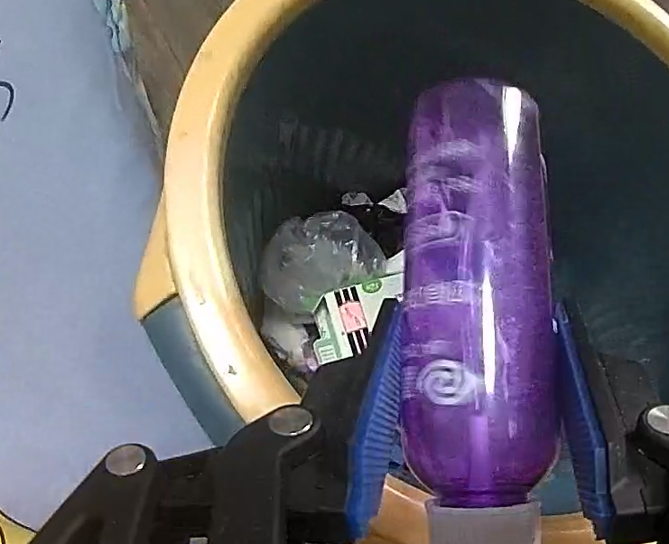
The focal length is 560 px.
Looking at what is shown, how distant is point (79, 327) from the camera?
0.540 ft

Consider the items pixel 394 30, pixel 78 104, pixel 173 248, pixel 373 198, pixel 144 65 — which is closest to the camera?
pixel 173 248

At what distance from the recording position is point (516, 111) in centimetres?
11.5

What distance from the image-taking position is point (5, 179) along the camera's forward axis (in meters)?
0.173

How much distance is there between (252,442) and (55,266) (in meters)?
0.121

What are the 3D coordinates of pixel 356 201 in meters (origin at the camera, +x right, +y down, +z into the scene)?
(0.015, -0.049, 0.391)

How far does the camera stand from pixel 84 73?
191 mm

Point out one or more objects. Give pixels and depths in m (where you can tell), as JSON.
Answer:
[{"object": "purple plastic bottle", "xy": [476, 280], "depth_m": 0.101}, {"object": "clear bag", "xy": [318, 257]}]

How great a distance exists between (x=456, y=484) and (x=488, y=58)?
23.7 centimetres

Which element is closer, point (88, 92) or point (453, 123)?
point (453, 123)

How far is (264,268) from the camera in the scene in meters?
0.342

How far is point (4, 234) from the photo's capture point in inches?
6.63

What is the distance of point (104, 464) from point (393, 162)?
1.039ft

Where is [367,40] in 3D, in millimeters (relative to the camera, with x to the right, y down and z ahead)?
(12, -103, 235)

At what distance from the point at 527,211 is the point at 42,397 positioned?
0.496 feet

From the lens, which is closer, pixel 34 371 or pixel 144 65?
pixel 34 371

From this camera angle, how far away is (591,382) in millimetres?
85

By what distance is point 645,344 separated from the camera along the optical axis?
0.897 ft
